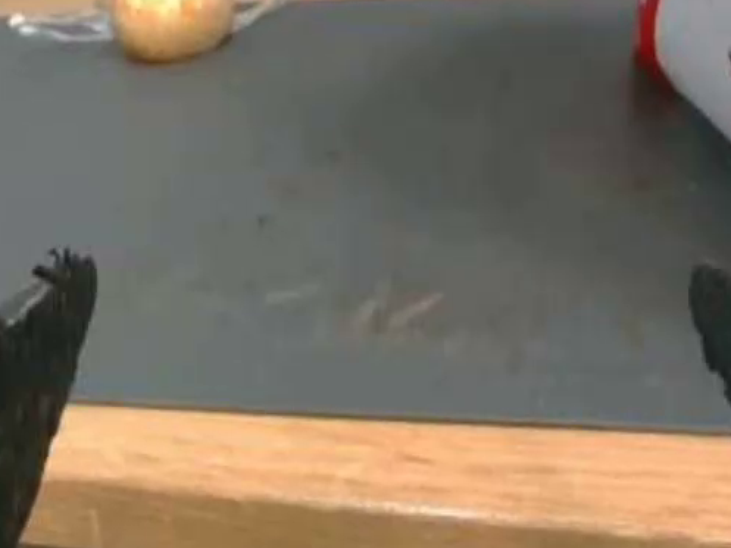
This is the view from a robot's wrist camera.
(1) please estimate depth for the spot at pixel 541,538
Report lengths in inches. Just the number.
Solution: 7.1
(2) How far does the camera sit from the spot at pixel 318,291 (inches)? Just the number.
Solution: 10.2
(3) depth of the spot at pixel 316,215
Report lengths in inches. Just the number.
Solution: 11.8
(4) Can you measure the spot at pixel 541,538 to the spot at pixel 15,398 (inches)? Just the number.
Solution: 5.1
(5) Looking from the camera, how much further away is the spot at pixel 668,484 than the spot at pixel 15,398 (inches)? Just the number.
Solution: 3.5
